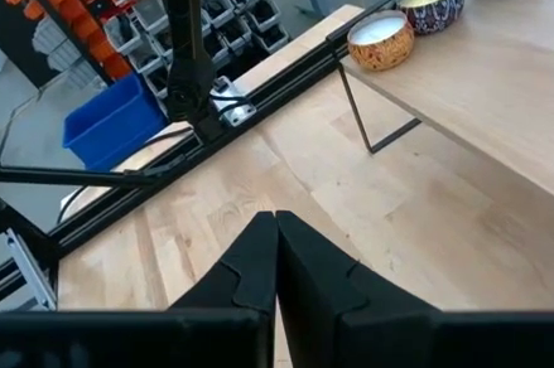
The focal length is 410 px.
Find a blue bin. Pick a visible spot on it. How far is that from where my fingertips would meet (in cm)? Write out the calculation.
Where the fingertips would meet: at (272, 227), depth: about 10.9 cm
Blue bin: at (120, 119), depth: about 219.9 cm
Forward = object depth - fingertip depth = 219.9 - 10.9 = 209.0 cm
Right of the fingertips: about -61.5 cm
Down from the fingertips: about -22.8 cm
Distance = sqrt(forward^2 + right^2 + down^2) = sqrt(209.0^2 + (-61.5)^2 + (-22.8)^2) = 219.1 cm
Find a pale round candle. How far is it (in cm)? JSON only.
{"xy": [377, 30], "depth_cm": 39.9}
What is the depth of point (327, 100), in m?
0.671
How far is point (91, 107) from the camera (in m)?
2.459
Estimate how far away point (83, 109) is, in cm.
245.8
